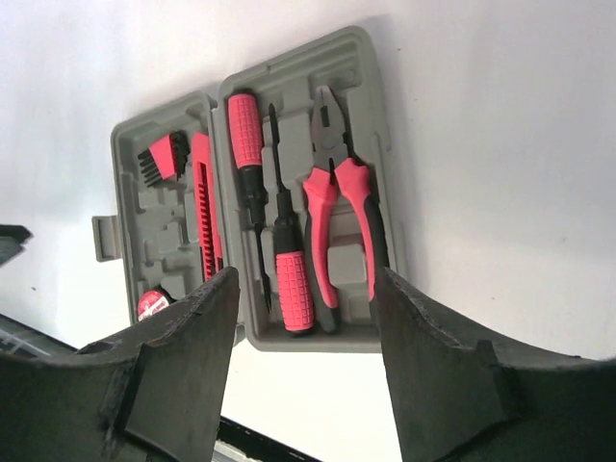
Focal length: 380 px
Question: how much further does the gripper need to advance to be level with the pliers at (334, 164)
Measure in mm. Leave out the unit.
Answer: 107

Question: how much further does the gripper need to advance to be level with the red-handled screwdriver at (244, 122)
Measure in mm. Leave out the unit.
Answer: 149

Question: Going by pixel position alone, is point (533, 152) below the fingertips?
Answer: no

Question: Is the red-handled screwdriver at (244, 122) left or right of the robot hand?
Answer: left

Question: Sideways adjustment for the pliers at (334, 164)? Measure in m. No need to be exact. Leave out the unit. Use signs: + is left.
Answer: -0.02

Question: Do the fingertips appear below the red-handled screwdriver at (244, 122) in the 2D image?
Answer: yes

